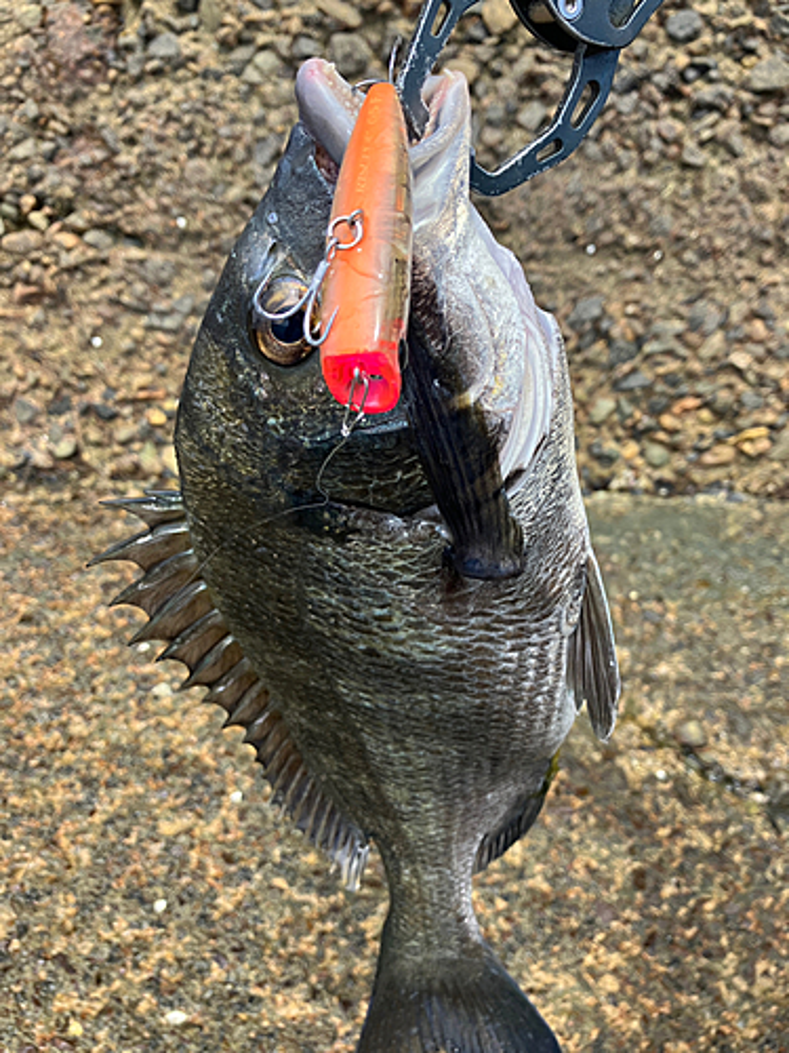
What distance separates the orange lure from the camera (inches)? No need to be exact.
About 13 inches

What distance separates point (543, 580) from the camera (inches)? No need to be exact.
About 19 inches

What distance separates point (289, 609) from the camera (inches)? No need to be exact.
About 19 inches

What distance separates point (236, 567) from the camera (inches)? No need to be exact.
About 19 inches

What distance separates point (489, 616) from the camera (inches)? No need to be exact.
About 19 inches

need distance point (289, 609) to the orange lure at (371, 257)
Give it in inches. No need to be exact.
About 7 inches

